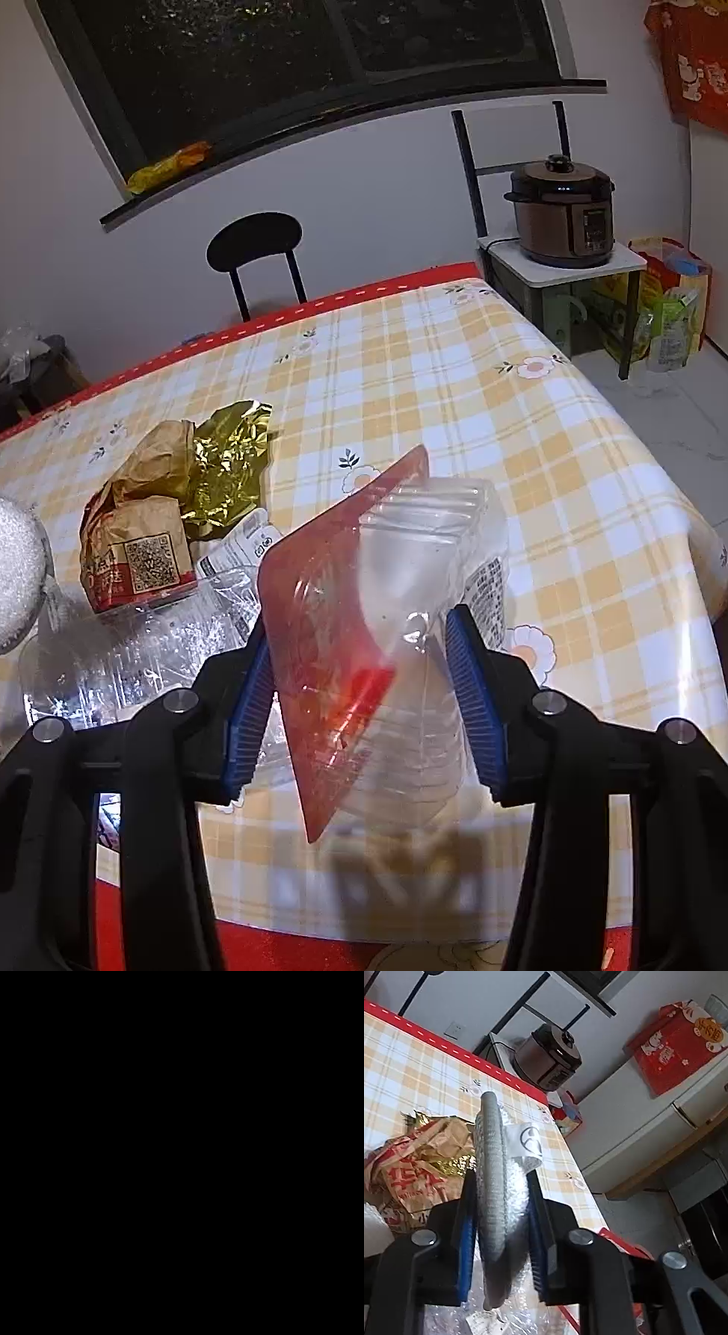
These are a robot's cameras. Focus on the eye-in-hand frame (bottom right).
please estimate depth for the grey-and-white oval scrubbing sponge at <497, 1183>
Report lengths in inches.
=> 3.9 in
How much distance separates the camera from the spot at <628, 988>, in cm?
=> 153.2 cm
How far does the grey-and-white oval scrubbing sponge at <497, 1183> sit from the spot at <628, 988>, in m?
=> 1.782 m
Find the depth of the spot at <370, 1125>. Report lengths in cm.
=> 34.1 cm
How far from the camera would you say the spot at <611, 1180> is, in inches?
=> 83.7 in
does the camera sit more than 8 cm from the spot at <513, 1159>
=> yes
